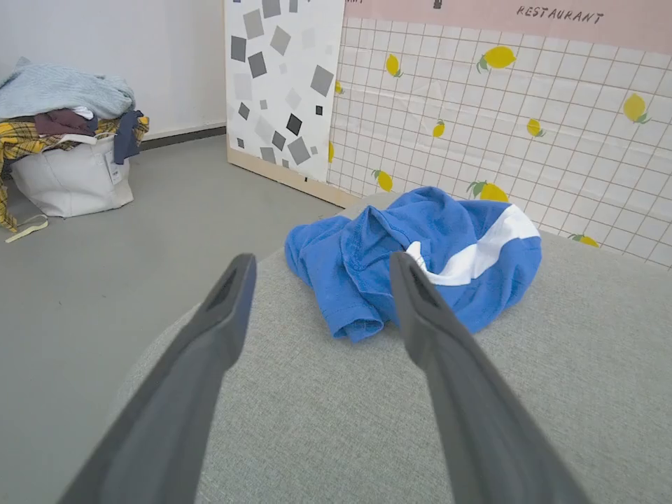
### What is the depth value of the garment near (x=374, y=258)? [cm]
around 32.0 cm

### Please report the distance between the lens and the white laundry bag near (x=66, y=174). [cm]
around 103.5 cm

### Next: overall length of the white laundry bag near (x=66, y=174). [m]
around 0.341 m

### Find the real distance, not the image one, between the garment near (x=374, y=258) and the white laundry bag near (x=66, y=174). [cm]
around 109.6 cm

